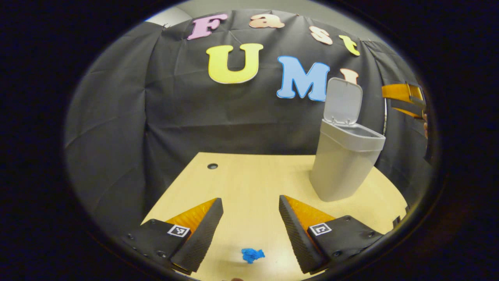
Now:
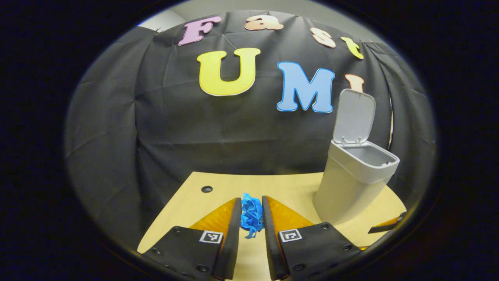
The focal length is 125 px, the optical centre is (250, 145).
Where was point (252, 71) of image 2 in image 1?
[256, 63]
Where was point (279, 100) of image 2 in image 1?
[279, 88]
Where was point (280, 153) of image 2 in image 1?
[279, 135]
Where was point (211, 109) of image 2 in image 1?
[218, 95]
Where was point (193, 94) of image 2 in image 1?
[202, 82]
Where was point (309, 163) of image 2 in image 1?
[304, 146]
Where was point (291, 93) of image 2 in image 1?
[289, 83]
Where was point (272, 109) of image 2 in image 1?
[272, 96]
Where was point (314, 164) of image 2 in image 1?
[309, 147]
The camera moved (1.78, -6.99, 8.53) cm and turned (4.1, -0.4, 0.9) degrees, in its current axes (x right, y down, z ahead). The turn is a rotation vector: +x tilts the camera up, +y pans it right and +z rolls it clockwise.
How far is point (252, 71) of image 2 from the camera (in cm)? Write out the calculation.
Match in image 1: (256, 63)
Lens distortion: too large to triangulate
Depth by eye ≈ 54.8 cm
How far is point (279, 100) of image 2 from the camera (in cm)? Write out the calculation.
Match in image 1: (279, 88)
Lens distortion: too large to triangulate
Depth by eye ≈ 60.9 cm
